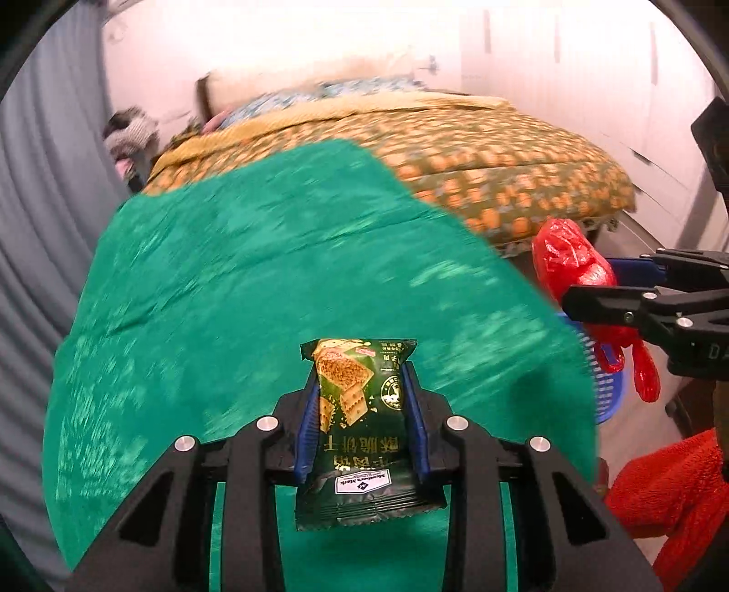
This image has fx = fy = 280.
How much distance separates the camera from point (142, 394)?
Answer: approximately 20.9 cm
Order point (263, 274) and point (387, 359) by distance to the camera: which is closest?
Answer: point (387, 359)
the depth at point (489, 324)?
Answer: approximately 23.6 cm
